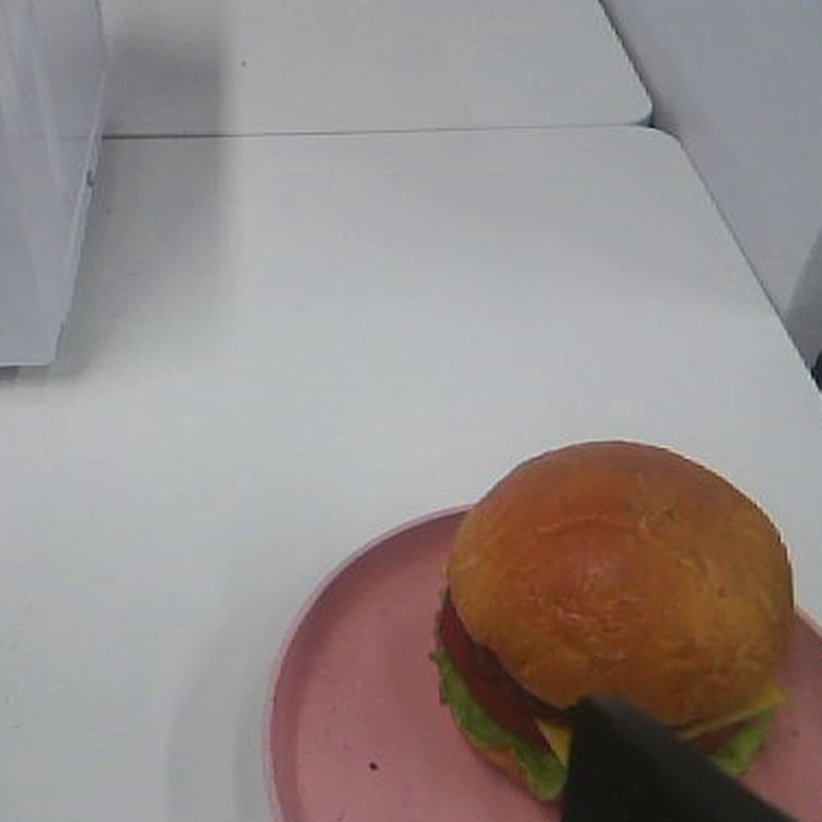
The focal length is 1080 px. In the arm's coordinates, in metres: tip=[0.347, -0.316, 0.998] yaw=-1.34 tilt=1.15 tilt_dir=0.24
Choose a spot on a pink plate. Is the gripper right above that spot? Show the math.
Pink plate: at (372, 786)
Spot straight below the gripper: below the picture
Offset right in the picture ~ 0.040 m
Offset up in the picture ~ 0.127 m
Picture right, in the arm's axes = (cos(yaw), sin(yaw)) = (cos(-1.34), sin(-1.34)) = (0.229, -0.973)
Picture up, in the arm's axes = (-sin(yaw), cos(yaw)) = (0.973, 0.229)
Move = offset right * picture right + offset up * picture up = 0.040 * (0.229, -0.973) + 0.127 * (0.973, 0.229) = (0.133, -0.010) m
New position = tip + move = (0.347, -0.316) + (0.133, -0.010) = (0.480, -0.326) m
Length of the move = sqrt(0.133**2 + (-0.010)**2) = 0.133 m
Lined up (within 0.02 m)? 0.133 >= 0.02, so no
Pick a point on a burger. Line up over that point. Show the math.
Burger: at (616, 612)
Spot straight below the gripper: below the picture
Offset right in the picture ~ 0.107 m
Offset up in the picture ~ 0.137 m
Picture right, in the arm's axes = (cos(yaw), sin(yaw)) = (cos(-1.34), sin(-1.34)) = (0.229, -0.973)
Picture up, in the arm's axes = (-sin(yaw), cos(yaw)) = (0.973, 0.229)
Move = offset right * picture right + offset up * picture up = 0.107 * (0.229, -0.973) + 0.137 * (0.973, 0.229) = (0.158, -0.073) m
New position = tip + move = (0.347, -0.316) + (0.158, -0.073) = (0.505, -0.389) m
Length of the move = sqrt(0.158**2 + (-0.073)**2) = 0.174 m
Lined up before moving (within 0.02 m)? 0.174 >= 0.02, so no
